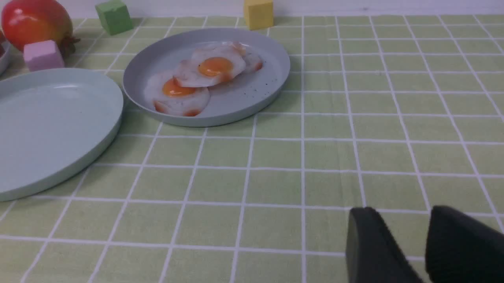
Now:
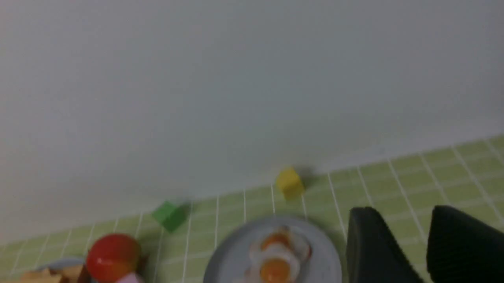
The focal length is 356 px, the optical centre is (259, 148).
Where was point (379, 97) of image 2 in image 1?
out of view
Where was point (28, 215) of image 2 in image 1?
out of view
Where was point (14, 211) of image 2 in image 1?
out of view
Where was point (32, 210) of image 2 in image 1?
out of view
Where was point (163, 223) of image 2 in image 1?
[105, 14]
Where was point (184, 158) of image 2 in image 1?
out of view
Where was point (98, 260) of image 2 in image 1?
[17, 11]
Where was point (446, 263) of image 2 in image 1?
on the gripper
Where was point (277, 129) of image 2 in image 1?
out of view
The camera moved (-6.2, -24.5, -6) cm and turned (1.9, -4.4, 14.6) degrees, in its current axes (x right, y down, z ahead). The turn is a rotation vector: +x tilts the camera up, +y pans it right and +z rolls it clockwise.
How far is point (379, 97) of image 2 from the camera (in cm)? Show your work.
Match in image 1: out of view, so can't triangulate
Depth ≈ 51.1 cm
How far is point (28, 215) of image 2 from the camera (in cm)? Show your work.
Match in image 1: out of view, so can't triangulate
Depth ≈ 65.8 cm
